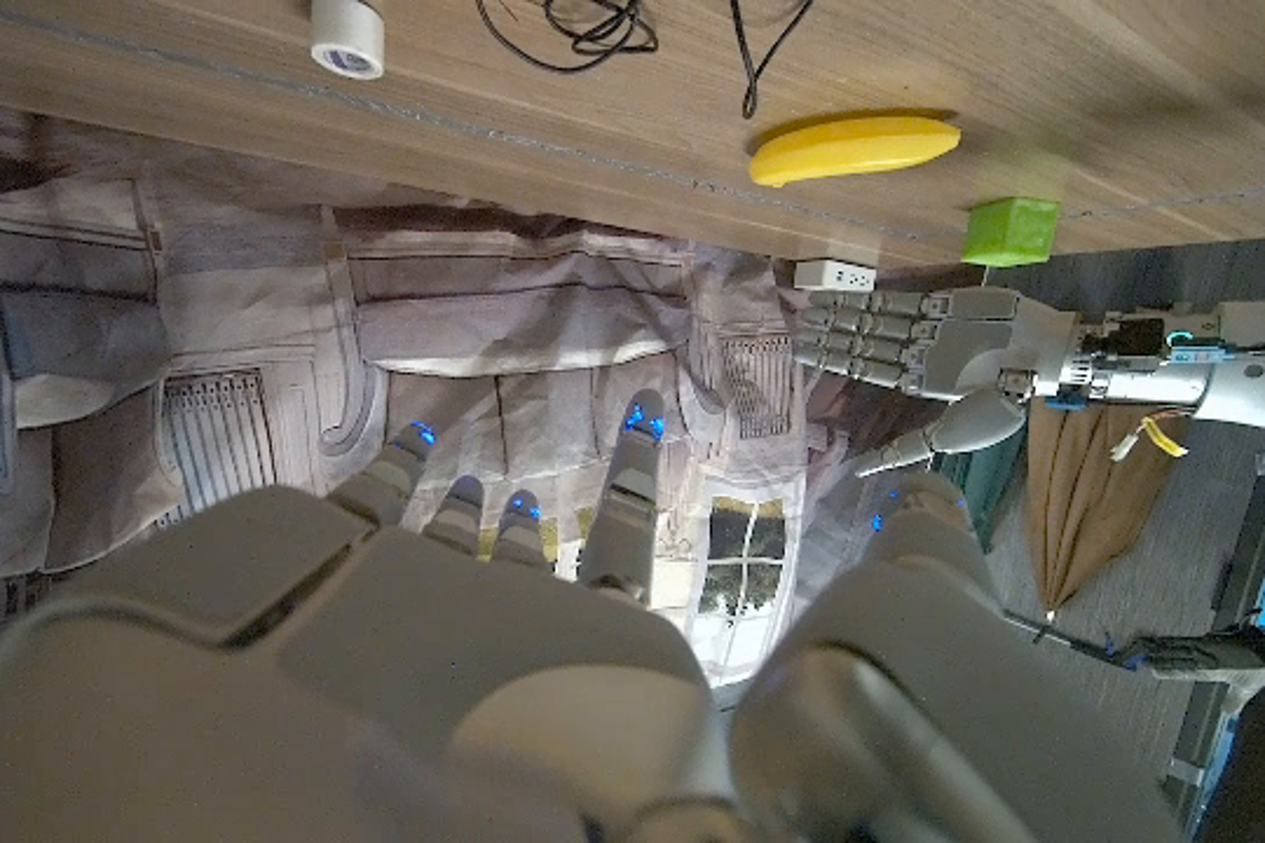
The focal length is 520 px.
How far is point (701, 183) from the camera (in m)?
0.592
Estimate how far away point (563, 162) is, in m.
0.558
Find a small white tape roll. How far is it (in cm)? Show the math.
Pixel: (347, 36)
Opposite edges: (310, 40), (385, 40)
Apparent size = 385 - 310 = 75 px
Physical size ~ 4.2 cm
Depth = focal length * physical size / apparent size = 520 * 4.2 / 75 = 29.1 cm
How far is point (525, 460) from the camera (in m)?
0.788
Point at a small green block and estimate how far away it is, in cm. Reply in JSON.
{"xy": [1020, 225], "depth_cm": 54.9}
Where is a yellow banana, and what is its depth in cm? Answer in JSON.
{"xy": [851, 151], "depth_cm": 39.4}
